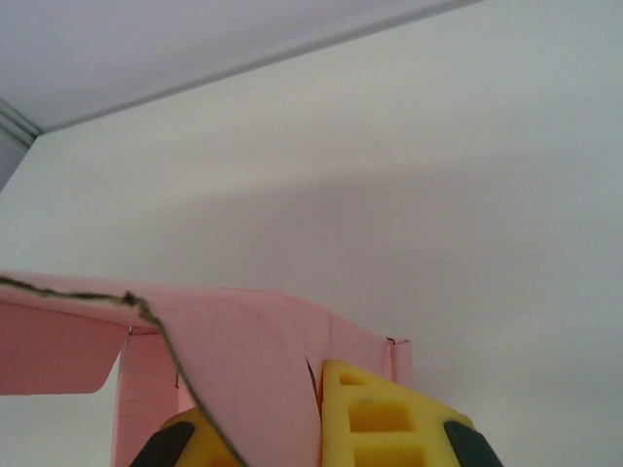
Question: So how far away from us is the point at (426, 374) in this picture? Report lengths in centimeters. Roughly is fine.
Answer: Roughly 20 centimeters from the viewpoint.

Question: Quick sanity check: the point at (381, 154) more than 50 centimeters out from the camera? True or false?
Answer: false

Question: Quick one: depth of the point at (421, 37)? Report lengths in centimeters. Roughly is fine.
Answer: The camera is 36 centimeters from the point at (421, 37).

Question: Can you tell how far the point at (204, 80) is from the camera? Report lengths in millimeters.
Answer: It's 495 millimeters away.

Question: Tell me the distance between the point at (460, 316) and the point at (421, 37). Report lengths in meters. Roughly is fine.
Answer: I get 0.27 meters.

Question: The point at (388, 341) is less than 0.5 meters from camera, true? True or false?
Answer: true

